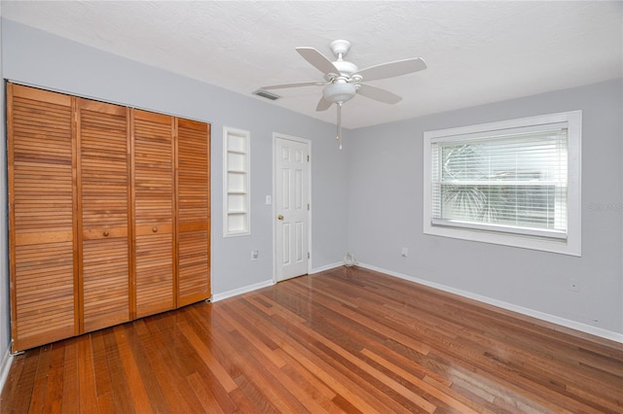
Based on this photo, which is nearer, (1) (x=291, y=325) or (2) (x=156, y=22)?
(2) (x=156, y=22)

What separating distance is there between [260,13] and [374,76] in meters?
0.87

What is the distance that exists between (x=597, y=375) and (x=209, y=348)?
9.94 ft

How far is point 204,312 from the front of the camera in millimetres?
2859

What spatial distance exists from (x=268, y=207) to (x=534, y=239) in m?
3.22

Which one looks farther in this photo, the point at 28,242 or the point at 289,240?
the point at 289,240

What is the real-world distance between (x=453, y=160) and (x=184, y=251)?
3.65 metres

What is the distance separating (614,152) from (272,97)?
359 cm

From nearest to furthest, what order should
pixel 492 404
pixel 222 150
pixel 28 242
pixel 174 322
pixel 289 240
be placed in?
pixel 492 404 < pixel 28 242 < pixel 174 322 < pixel 222 150 < pixel 289 240

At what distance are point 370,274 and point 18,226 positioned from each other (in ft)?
13.2

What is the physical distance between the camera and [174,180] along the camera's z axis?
110 inches

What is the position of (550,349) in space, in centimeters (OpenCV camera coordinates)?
(210, 125, 229)

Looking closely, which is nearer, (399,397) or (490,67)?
(399,397)

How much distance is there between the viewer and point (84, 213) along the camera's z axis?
229 centimetres

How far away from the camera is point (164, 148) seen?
2.71 m

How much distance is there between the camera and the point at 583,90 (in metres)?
2.64

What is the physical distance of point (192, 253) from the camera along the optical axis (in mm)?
2957

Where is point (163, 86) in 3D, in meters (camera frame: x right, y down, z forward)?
(-1.51, -1.24, 2.66)

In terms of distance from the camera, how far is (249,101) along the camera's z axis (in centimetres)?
334

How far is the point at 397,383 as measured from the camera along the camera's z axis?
72.3 inches

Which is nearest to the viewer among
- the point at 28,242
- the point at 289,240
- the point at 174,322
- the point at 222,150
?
the point at 28,242

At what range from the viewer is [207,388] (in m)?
1.77

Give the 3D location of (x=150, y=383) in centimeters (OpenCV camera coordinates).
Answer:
(-112, 123, 181)
